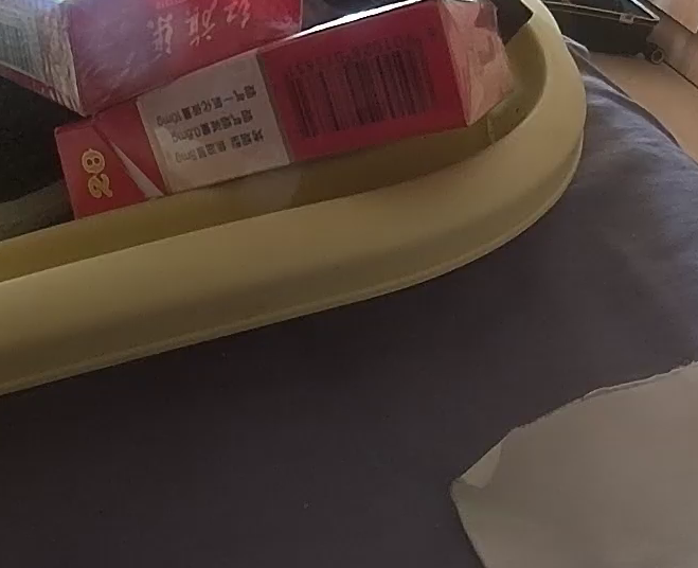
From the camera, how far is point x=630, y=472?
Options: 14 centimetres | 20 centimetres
14 centimetres
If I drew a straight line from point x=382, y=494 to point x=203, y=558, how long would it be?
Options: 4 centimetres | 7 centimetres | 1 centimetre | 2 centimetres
4 centimetres
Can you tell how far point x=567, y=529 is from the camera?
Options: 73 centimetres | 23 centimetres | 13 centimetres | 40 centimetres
13 centimetres
